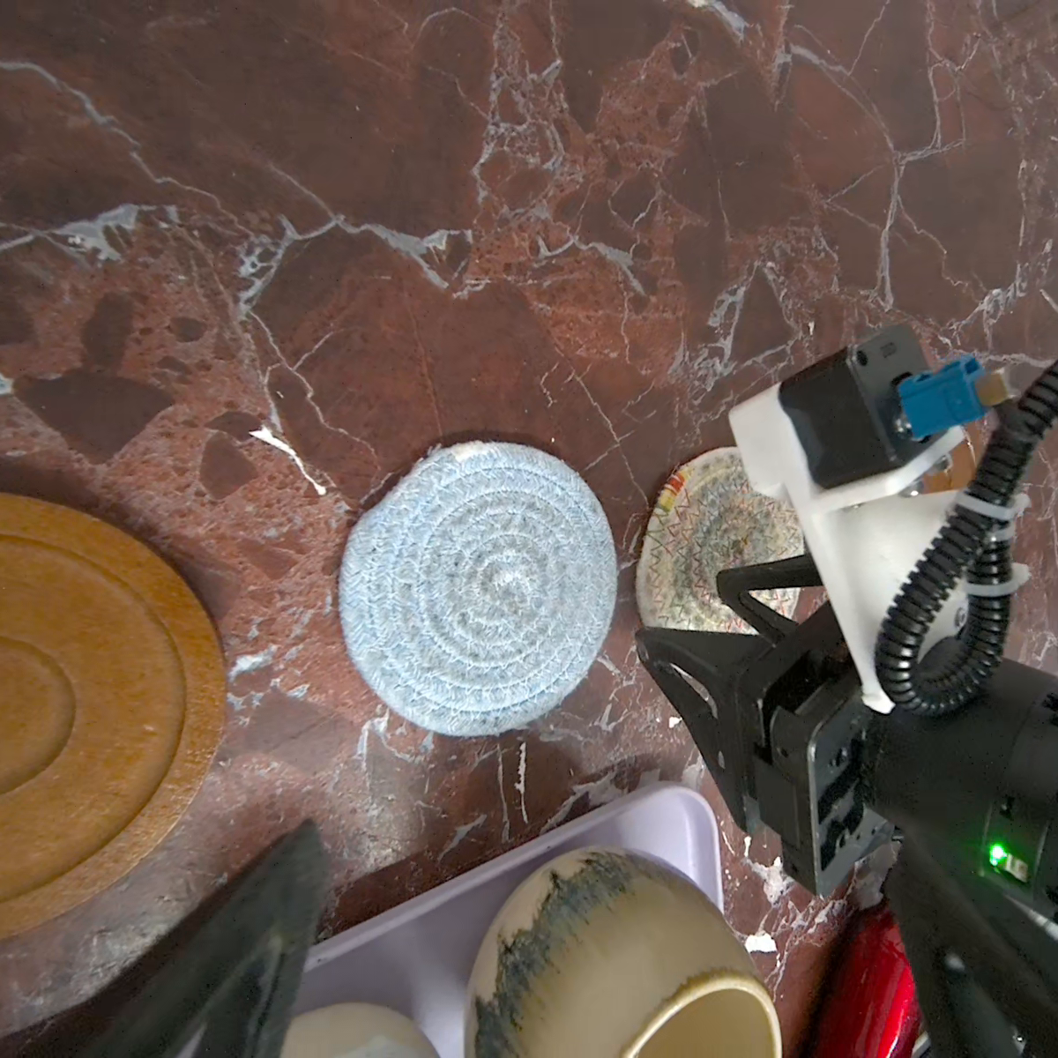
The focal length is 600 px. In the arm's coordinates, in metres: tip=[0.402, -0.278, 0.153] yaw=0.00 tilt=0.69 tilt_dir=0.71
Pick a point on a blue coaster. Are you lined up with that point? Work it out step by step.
Blue coaster: at (476, 578)
Spot straight below the gripper: (392, 670)
Error right in the image ≈ 0.031 m
Error up in the image ≈ 0.028 m
Image right, in the arm's axes = (cos(yaw), sin(yaw)) = (cos(0.00), sin(0.00)) = (1.000, 0.000)
Image up, in the arm's axes = (-sin(yaw), cos(yaw)) = (0.000, 1.000)
Move = error right × image right + error up × image up = 0.031 × (1.000, 0.000) + 0.028 × (0.000, 1.000) = (0.031, 0.028) m
New position = tip + move = (0.402, -0.278) + (0.031, 0.028) = (0.433, -0.250) m
Distance to move = √(0.031² + 0.028²) = 0.042 m
Lined up (within 0.02 m)? 0.042 ≥ 0.02, so no
